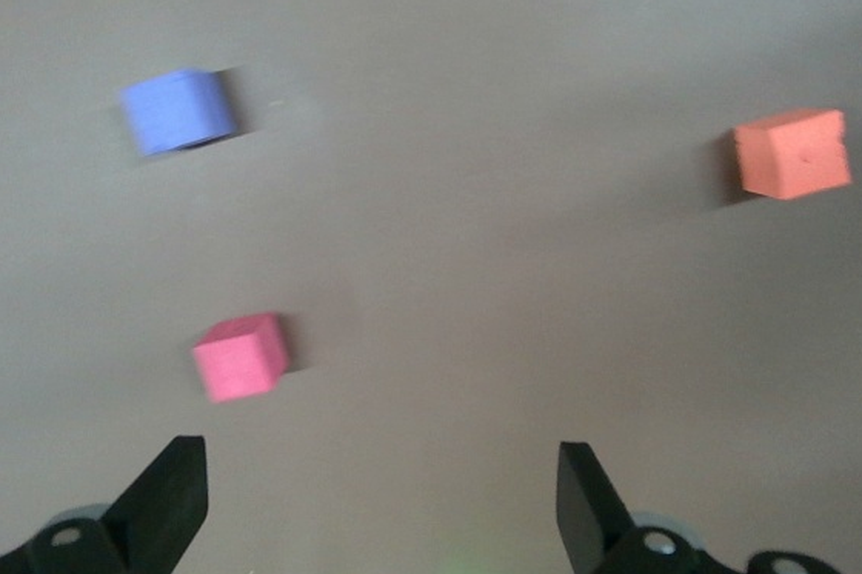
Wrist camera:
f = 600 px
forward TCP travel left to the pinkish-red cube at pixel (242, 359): 38.7 cm
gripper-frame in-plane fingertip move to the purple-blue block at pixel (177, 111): 19.5 cm left, 14.9 cm up
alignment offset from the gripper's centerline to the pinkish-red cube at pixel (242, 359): 15.7 cm left, 7.4 cm down
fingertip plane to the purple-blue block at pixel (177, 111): 35.1 cm
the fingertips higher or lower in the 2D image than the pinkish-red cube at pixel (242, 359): lower
